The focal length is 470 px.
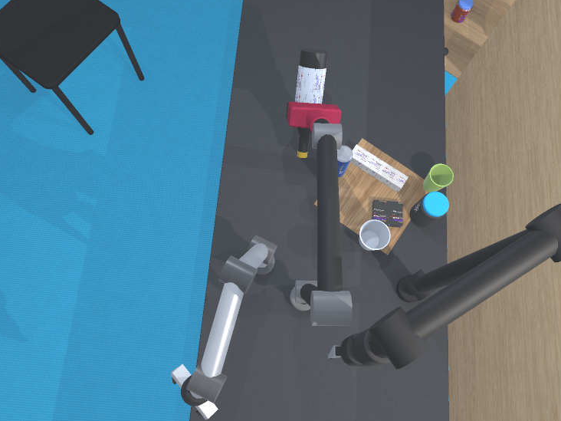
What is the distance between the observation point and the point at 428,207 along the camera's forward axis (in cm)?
131.4

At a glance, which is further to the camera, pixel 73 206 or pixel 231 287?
pixel 73 206

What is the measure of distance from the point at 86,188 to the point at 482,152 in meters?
1.80

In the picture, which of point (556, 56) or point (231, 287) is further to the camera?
point (556, 56)

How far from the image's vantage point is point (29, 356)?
2.04 meters

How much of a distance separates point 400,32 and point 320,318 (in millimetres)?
1221

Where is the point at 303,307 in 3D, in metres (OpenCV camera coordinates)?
(0.067, 0.273, 1.319)

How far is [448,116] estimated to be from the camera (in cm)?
238.0

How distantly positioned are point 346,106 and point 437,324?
102.4 centimetres

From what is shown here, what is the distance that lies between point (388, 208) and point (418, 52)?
23.22 inches

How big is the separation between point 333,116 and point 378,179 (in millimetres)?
337

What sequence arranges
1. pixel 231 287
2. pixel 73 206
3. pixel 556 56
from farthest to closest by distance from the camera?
pixel 73 206
pixel 556 56
pixel 231 287

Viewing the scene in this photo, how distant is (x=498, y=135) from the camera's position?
181.0 cm

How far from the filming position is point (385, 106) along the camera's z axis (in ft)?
5.06

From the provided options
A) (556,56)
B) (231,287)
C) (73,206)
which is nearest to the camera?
(231,287)

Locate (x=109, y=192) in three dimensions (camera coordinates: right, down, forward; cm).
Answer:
(-81.3, -8.4, 225.0)

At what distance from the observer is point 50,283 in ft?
6.96

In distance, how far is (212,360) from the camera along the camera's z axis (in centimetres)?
93.6

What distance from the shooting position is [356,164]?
1.47m

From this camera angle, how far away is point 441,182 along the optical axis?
1451mm

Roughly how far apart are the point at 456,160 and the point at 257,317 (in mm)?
1375

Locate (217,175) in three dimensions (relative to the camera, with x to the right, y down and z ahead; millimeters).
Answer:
(-308, -172, 2294)
